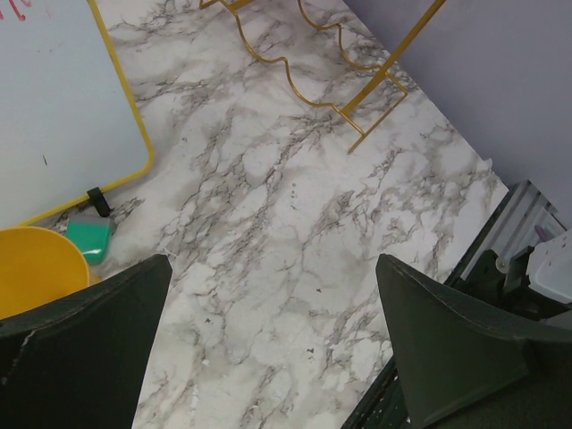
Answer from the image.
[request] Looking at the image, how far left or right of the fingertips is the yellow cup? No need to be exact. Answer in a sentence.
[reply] The left/right gap between the gripper fingers and the yellow cup measures 20cm to the left.
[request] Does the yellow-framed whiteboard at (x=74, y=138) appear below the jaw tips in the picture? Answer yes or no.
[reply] No.
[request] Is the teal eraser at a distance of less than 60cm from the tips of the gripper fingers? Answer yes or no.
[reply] yes
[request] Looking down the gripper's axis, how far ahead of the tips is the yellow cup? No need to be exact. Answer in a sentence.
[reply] The fingertips would draw level with the yellow cup after a forward move of 8cm.
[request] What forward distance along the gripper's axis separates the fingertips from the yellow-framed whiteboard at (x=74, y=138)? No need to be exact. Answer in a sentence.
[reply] Only counting the approach direction, the yellow-framed whiteboard is forward of the fingertip plane by 21cm.
